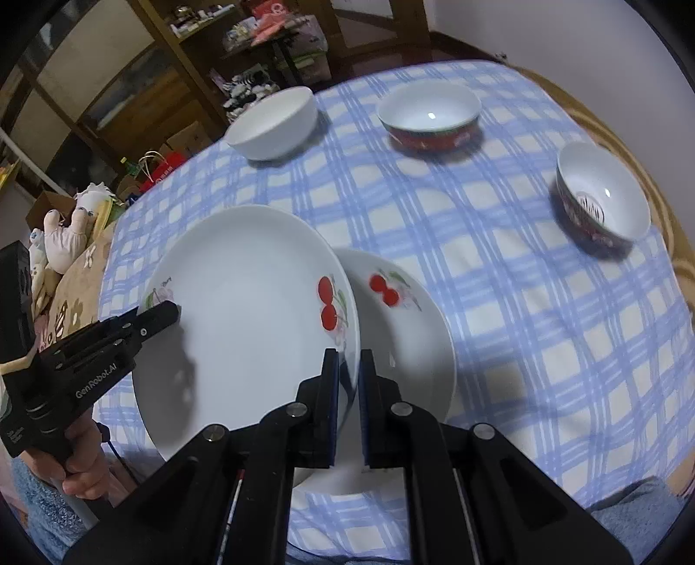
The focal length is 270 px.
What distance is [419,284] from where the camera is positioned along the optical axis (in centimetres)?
17.8

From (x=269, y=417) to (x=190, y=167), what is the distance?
49.7 centimetres

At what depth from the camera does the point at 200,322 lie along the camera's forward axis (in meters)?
0.18

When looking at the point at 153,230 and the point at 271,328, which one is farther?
the point at 153,230

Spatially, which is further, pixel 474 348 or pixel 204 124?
pixel 204 124

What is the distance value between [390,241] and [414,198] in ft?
0.15

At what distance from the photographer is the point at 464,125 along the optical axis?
19.5cm

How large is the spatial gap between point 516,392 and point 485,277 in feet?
0.30

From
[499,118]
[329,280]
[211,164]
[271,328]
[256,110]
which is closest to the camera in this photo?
[329,280]

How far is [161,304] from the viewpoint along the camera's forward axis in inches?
6.66

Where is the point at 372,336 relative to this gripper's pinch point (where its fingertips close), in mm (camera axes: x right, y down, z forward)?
(18, -1, 70)

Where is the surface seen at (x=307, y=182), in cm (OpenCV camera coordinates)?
(-4.4, -12.0, 28.4)

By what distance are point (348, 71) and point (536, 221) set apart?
171.4cm

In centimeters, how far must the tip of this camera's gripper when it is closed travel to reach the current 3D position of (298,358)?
3.6

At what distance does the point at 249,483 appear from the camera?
47 mm

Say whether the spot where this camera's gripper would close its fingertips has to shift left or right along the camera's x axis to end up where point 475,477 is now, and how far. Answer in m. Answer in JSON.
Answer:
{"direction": "right", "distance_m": 0.034}

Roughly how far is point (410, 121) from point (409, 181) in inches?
3.87

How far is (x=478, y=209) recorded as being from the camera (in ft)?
0.69

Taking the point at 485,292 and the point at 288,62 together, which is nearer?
the point at 485,292

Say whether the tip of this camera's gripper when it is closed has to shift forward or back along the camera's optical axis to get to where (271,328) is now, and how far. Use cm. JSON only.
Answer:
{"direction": "forward", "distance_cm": 3.1}

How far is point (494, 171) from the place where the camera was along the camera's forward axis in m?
0.22

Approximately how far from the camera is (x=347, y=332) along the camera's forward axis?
123 mm

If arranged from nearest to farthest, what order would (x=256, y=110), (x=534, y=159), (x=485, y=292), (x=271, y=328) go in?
(x=271, y=328)
(x=485, y=292)
(x=534, y=159)
(x=256, y=110)

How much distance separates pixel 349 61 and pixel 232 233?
1.93 m

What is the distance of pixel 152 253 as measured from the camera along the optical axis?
0.35 meters

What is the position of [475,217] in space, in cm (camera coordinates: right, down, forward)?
(11.0, -6.1, 20.5)

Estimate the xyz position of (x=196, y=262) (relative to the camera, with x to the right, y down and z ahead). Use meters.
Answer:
(-0.111, -0.019, 0.175)
